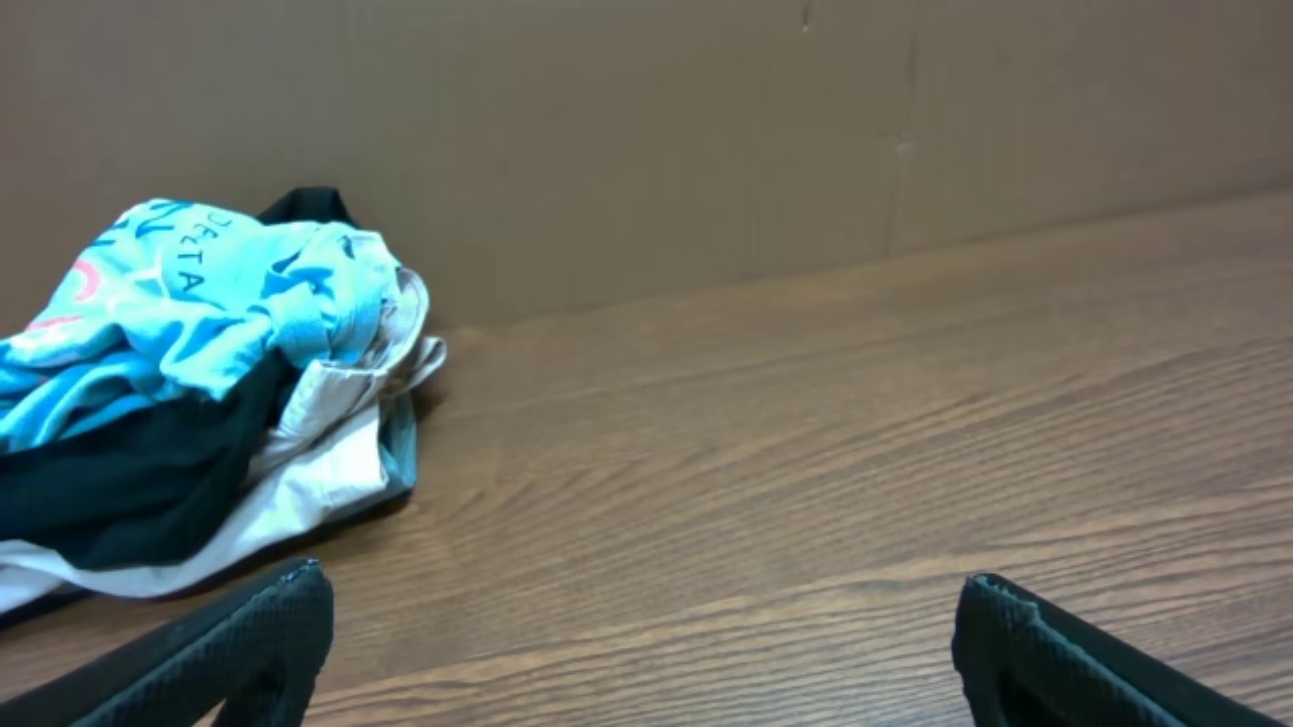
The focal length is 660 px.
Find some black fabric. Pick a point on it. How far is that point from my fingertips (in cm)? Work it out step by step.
Where the fingertips would meet: at (641, 597), depth ≈ 9.5 cm
Black fabric: at (118, 495), depth ≈ 30.5 cm
Ahead = object depth - fingertip depth = 30.5 - 9.5 = 21.0 cm
Right of the fingertips ≈ -24.8 cm
Down from the fingertips ≈ 2.8 cm
Total distance = √(ahead² + right² + down²) = √(21.0² + (-24.8)² + 2.8²) = 32.6 cm
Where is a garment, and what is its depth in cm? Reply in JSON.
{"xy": [199, 285], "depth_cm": 39.7}
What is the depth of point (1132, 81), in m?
0.616
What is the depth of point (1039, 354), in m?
0.467
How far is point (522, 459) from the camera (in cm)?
42.1
